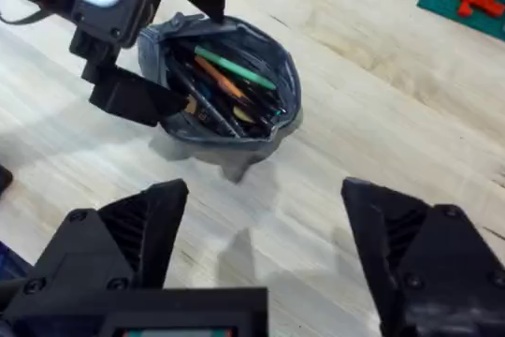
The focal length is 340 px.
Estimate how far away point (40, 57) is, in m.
0.482
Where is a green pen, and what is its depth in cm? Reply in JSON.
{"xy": [235, 66], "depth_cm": 42.6}
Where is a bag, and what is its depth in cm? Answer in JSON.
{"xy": [281, 89], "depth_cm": 41.2}
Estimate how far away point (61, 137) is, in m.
0.456
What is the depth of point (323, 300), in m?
0.406
